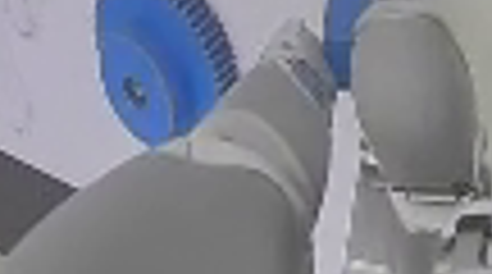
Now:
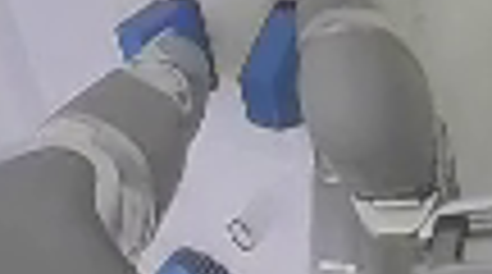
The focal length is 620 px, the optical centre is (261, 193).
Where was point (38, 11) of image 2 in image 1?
out of view
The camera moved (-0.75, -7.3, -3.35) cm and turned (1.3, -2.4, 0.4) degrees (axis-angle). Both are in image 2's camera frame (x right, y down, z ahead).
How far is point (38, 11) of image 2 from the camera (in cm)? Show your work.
Match in image 1: out of view, so can't triangulate
Depth by eye ≈ 21.3 cm
